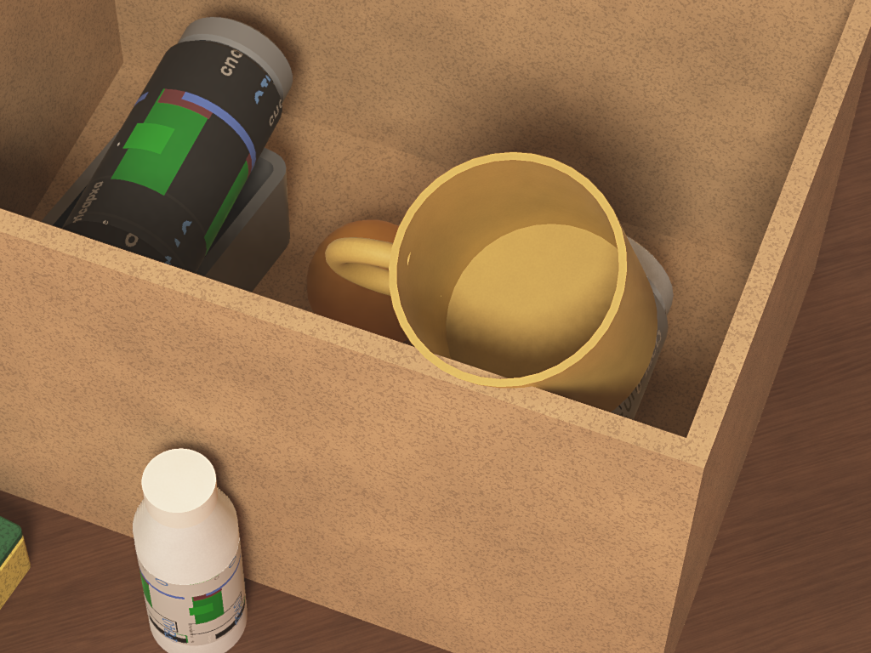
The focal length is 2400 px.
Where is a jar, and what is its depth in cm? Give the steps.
Pixel: (187, 145)
Edge pixels: (129, 113), (247, 177)
Span in the image = √((247 - 129)² + (177 - 113)²) = 134 px
True span ≈ 6.1 cm
Distance from the camera = focal length × true span / span in the image = 2400 × 6.1 / 134 = 109.3 cm
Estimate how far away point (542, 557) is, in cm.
96.4
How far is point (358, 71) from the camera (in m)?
1.18
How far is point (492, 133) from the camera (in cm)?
117.6
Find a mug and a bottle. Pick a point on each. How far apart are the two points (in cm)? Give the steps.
Mug: pixel (515, 280), depth ≈ 98.4 cm
Bottle: pixel (190, 556), depth ≈ 98.6 cm
Difference across the image ≈ 17.5 cm
Depth difference = 98.6 - 98.4 = 0.2 cm
Straight-line distance = √(difference across the image² + depth difference²) = √(17.5² + 0.2²) = 17.5 cm
